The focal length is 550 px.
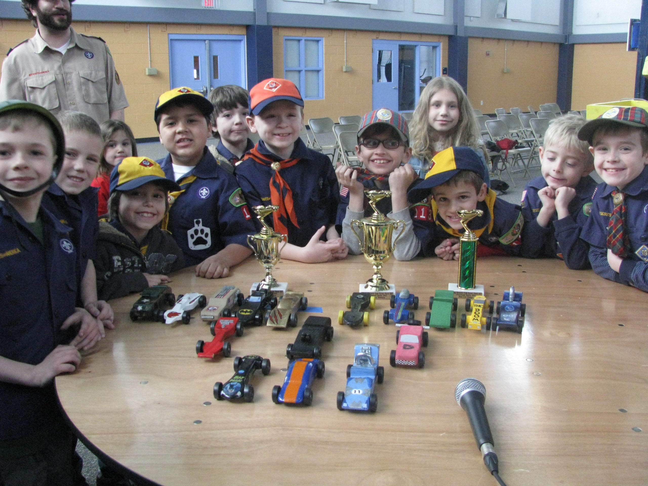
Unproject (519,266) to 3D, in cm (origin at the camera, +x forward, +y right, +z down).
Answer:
(203, 72, 9)

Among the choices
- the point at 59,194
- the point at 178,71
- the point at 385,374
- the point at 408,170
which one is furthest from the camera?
the point at 178,71

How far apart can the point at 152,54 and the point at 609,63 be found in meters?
13.9

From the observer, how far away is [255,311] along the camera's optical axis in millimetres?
1494

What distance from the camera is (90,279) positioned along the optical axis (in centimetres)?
171

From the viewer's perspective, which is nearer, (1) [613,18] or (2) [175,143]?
(2) [175,143]

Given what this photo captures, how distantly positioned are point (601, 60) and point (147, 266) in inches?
742

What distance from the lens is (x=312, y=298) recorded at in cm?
171

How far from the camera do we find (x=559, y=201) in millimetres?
2020

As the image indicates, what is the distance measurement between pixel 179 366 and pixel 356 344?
42 centimetres

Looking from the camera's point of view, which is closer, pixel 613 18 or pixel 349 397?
pixel 349 397

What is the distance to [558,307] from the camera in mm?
1611

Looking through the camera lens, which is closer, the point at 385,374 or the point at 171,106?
the point at 385,374

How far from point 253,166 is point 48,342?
4.12 feet

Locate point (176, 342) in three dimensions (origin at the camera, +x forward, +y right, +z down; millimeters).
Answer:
(1406, -374, 251)

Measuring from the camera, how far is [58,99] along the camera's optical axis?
355cm

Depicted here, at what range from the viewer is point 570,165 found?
2.15 meters

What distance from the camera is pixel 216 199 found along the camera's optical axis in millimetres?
2340

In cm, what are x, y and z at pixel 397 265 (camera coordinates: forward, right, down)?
(208, 28, 8)

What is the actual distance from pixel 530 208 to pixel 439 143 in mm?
785

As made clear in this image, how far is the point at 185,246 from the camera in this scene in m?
2.36

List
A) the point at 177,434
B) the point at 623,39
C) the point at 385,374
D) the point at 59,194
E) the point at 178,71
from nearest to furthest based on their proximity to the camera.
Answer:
1. the point at 177,434
2. the point at 385,374
3. the point at 59,194
4. the point at 178,71
5. the point at 623,39

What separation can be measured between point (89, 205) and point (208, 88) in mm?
10010
